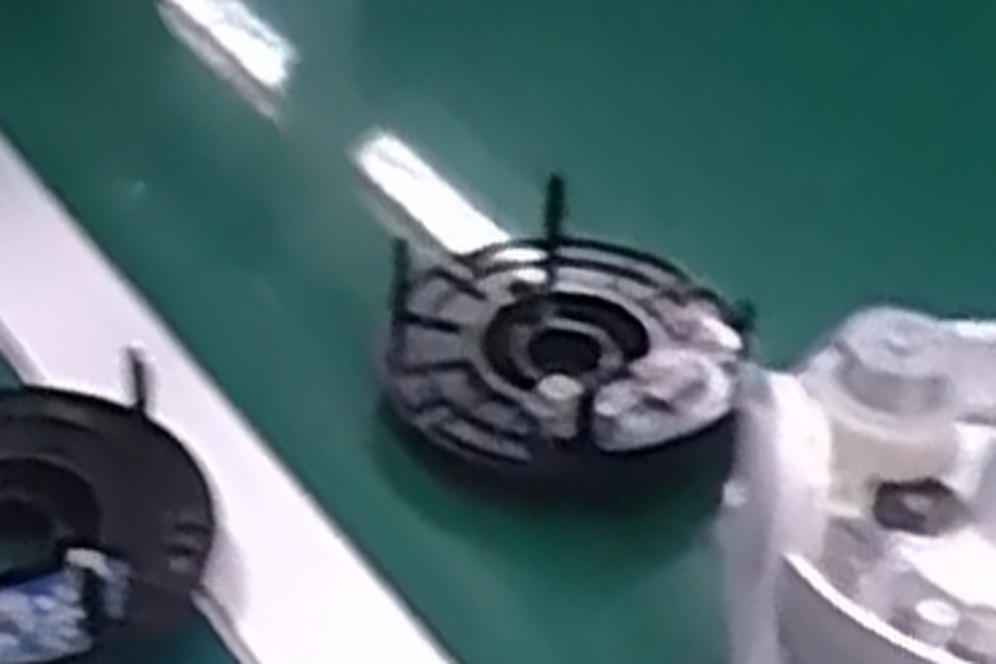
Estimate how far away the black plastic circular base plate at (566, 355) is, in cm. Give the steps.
Edge pixels: (385, 334), (751, 334)
Real size ≈ 10.2 cm
Size in the image = 751 - 385 = 366 px
Focal length ≈ 1970 px
Distance = focal length * real size / size in the image = 1970 * 10.2 / 366 = 54.9 cm
